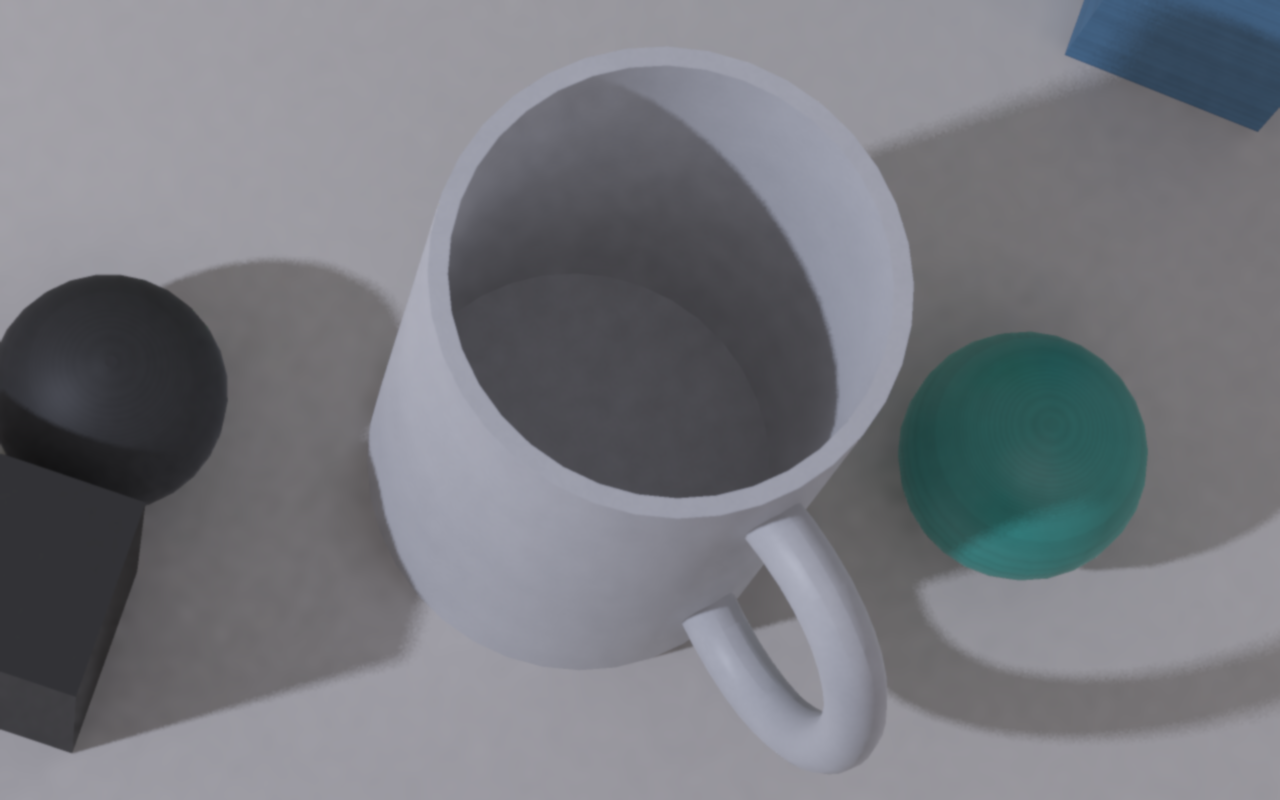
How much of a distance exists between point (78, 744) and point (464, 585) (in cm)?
7.3

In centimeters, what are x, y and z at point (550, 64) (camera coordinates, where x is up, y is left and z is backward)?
(6.0, 1.6, -76.1)

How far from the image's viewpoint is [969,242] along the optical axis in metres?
0.76

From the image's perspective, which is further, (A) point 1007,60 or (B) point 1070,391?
(A) point 1007,60

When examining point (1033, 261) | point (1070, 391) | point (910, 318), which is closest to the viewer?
point (910, 318)

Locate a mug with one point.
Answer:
(649, 360)

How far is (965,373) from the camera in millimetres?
720

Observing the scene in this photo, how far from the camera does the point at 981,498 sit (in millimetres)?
713

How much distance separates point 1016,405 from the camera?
0.71m

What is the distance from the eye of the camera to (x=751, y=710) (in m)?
0.70

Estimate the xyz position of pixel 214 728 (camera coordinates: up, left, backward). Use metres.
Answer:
(-0.056, 0.072, -0.722)

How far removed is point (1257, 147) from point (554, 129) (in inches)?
6.77

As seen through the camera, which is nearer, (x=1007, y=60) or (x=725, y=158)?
(x=725, y=158)

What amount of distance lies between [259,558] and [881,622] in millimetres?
109

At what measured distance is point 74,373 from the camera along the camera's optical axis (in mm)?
694

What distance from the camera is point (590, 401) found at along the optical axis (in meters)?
0.74

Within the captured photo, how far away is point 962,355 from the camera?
725 millimetres

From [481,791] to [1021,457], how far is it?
0.355 feet
